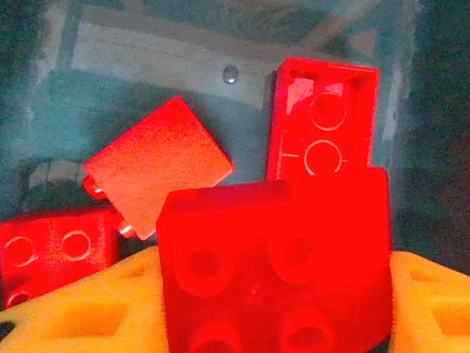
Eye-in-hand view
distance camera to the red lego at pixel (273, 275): 0.074m.
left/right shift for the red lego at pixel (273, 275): Left: 0.001m.
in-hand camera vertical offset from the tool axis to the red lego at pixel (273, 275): Up: 0.015m.
